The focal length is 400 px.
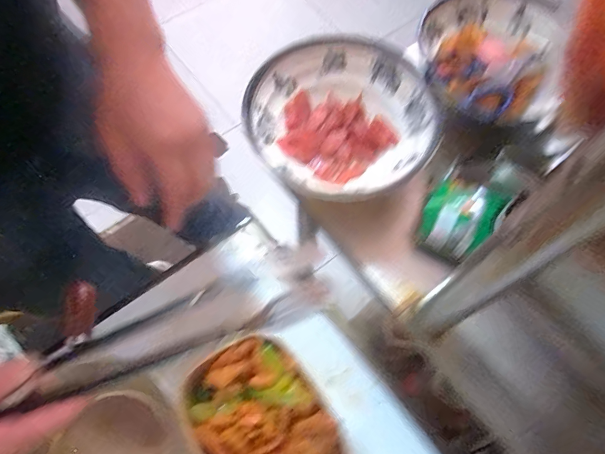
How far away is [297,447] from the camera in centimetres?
36.9

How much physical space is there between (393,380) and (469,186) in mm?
234

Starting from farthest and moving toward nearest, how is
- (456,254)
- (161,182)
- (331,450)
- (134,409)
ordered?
(134,409)
(456,254)
(331,450)
(161,182)

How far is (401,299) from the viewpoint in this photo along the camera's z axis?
0.419m

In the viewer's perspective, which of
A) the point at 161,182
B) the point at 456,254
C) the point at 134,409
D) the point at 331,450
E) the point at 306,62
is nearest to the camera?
the point at 161,182

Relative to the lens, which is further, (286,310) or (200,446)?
(286,310)

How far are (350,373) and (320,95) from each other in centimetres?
33.4

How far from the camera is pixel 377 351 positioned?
0.469 metres

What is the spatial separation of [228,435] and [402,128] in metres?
0.369

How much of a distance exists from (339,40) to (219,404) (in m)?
0.417

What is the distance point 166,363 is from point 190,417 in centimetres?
5.7

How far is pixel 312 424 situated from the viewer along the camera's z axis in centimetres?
37.6

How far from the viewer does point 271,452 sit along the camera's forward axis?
36.8cm

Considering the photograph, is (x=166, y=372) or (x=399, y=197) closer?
(x=166, y=372)

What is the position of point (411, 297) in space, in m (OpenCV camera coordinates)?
(0.111, 0.072, 0.411)

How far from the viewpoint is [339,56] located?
0.485 m

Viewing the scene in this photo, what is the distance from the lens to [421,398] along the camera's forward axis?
44.2cm

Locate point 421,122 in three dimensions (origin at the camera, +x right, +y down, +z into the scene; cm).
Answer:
(13.2, -11.5, 44.5)

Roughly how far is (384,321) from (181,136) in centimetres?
29.5

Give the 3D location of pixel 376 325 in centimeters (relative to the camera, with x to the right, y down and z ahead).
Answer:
(8.6, 11.4, 47.1)

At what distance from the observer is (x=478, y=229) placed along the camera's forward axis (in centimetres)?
42.2

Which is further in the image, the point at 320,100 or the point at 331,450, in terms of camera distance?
the point at 320,100

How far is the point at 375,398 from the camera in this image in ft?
1.512
